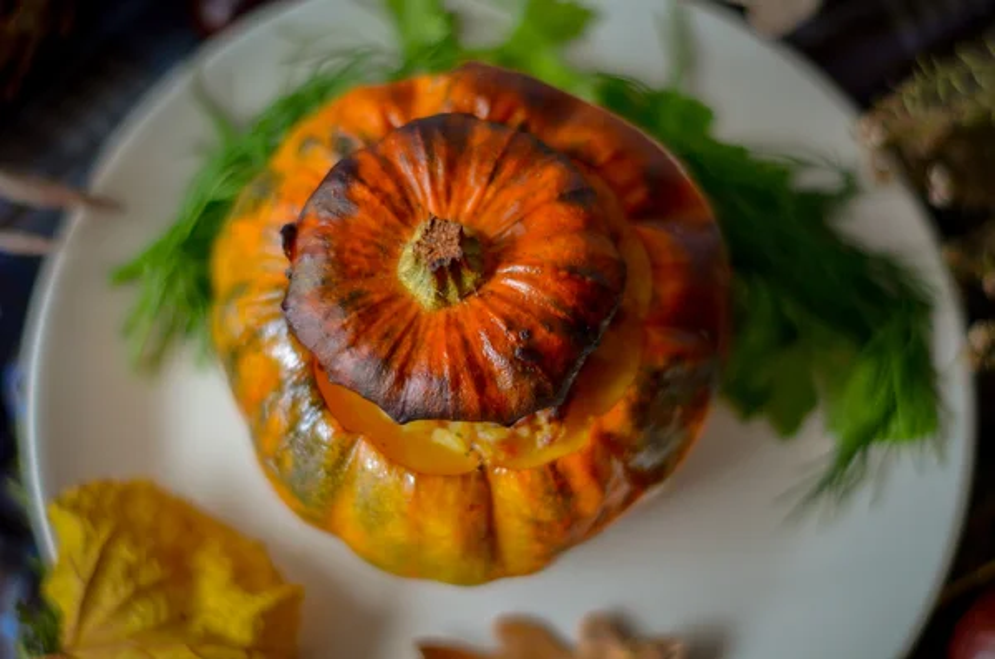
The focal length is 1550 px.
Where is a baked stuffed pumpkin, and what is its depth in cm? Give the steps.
Location: (471, 322)
Edges: (232, 377), (725, 263)
Size in pixels = √((725 - 232)² + (377 - 263)²) = 506 px
True size ≈ 13.6 cm
Distance = focal length × true size / size in pixels = 1550 × 13.6 / 506 = 41.7 cm
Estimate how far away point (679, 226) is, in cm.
44.2
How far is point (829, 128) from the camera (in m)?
0.531
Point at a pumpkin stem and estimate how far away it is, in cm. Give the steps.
Location: (441, 263)
Edges: (430, 307), (451, 221)
Size in pixels = √((451 - 430)² + (307 - 221)²) = 89 px
True size ≈ 2.2 cm
Distance = focal length × true size / size in pixels = 1550 × 2.2 / 89 = 38.3 cm
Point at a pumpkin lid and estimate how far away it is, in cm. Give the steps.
Location: (453, 271)
Edges: (291, 274), (622, 271)
Size in pixels = √((622 - 291)² + (274 - 271)²) = 331 px
True size ≈ 8.3 cm
Distance = focal length × true size / size in pixels = 1550 × 8.3 / 331 = 38.9 cm
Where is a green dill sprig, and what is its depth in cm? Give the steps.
Location: (801, 296)
Edges: (616, 77), (901, 442)
Size in pixels = √((901 - 616)² + (442 - 77)²) = 463 px
True size ≈ 15.4 cm
Distance = focal length × true size / size in pixels = 1550 × 15.4 / 463 = 51.6 cm
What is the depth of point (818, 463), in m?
0.503
